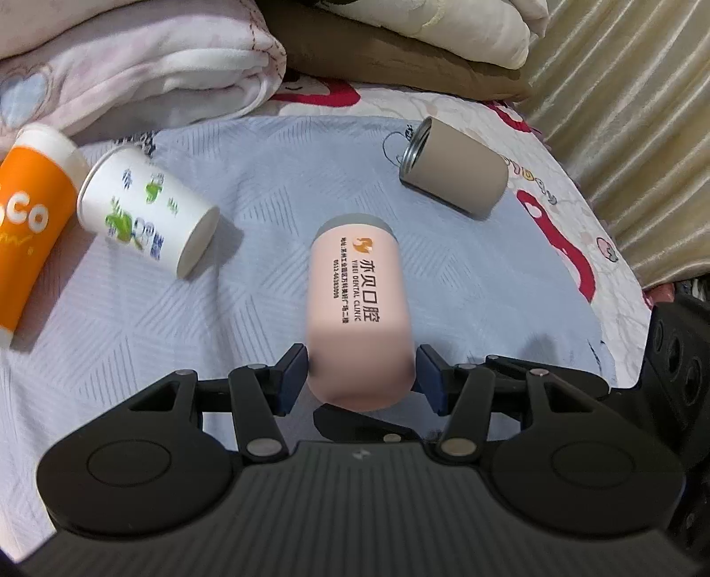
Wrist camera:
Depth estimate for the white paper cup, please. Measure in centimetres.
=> 15.5 cm
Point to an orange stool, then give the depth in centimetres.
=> no orange stool in this image
